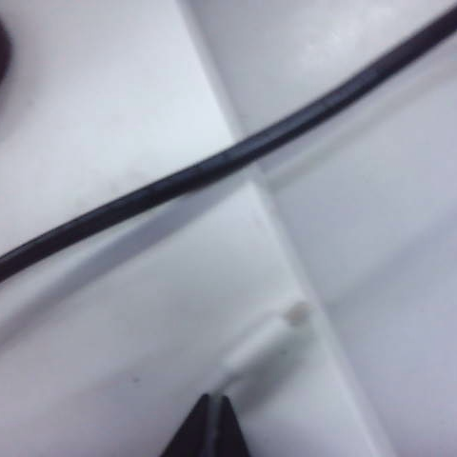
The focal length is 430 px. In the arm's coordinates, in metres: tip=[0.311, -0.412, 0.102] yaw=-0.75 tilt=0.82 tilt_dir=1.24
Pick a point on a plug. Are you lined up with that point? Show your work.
Plug: at (264, 343)
Going straight down, the gripper lands at: (245, 393)
Error right in the image ~ 0.004 m
Error up in the image ~ 0.012 m
Image right, in the arm's axes = (cos(yaw), sin(yaw)) = (cos(-0.75), sin(-0.75)) = (0.732, -0.682)
Image up, in the arm's axes = (-sin(yaw), cos(yaw)) = (0.682, 0.732)
Move = error right * image right + error up * image up = 0.004 * (0.732, -0.682) + 0.012 * (0.682, 0.732) = (0.011, 0.006) m
Target = tip + move = (0.311, -0.412) + (0.011, 0.006) = (0.322, -0.406) m
Distance to move = sqrt(0.011**2 + 0.006**2) = 0.013 m
Lined up (within 0.02 m)? 0.013 < 0.02, so yes
